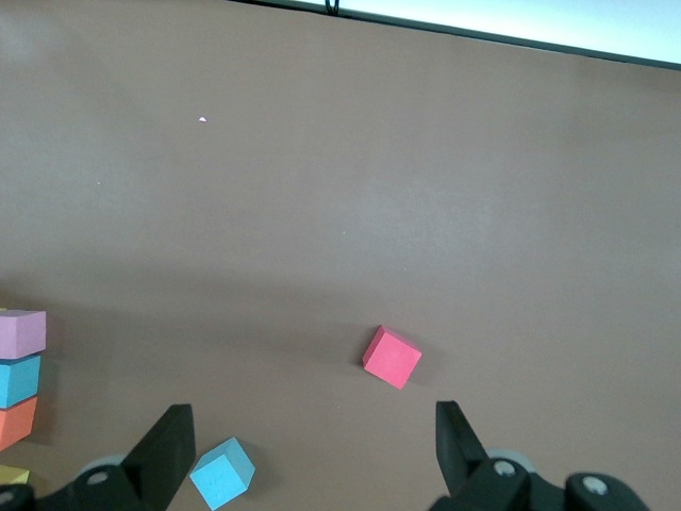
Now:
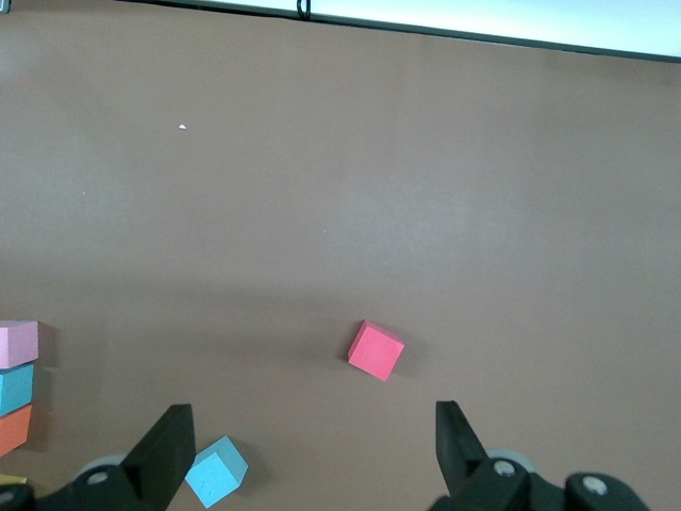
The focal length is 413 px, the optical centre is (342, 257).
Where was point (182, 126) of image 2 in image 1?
[202, 118]
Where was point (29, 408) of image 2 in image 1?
[34, 400]
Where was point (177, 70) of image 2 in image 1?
[199, 61]
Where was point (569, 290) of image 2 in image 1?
[591, 303]
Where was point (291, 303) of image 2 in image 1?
[306, 305]
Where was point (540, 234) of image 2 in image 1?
[563, 245]
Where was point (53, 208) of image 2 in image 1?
[67, 197]
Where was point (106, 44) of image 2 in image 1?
[128, 31]
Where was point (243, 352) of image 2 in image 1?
[255, 353]
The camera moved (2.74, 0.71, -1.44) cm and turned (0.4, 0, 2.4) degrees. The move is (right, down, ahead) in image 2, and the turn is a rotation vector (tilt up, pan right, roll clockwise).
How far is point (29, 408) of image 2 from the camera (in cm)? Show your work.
Match in image 1: (34, 400)
Lens distortion: small
With the camera's turn undone = (34, 400) rotated by (-0.4, 0, -2.4) degrees = (40, 416)
Shift in x = 40 - 29 = 11 px
Pixels from centre = 40 - 342 = -302 px
Depth = (focal length * move right - pixels from centre * move ahead) / shift = (413 * 2.74 - (-302) * (-1.44)) / 11 = (1131.62 - 434.88) / 11 = 696.74 / 11 = 63.3 cm
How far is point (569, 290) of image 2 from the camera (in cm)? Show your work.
Match in image 1: (591, 303)
Lens distortion: small
With the camera's turn undone = (591, 303) rotated by (-0.4, 0, -2.4) degrees = (593, 295)
Shift in x = 593 - 569 = 24 px
Pixels from centre = 593 - 342 = 251 px
Depth = (focal length * move right - pixels from centre * move ahead) / shift = (413 * 2.74 - 251 * (-1.44)) / 24 = (1131.62 - (-361.44)) / 24 = 1493.06 / 24 = 62.2 cm
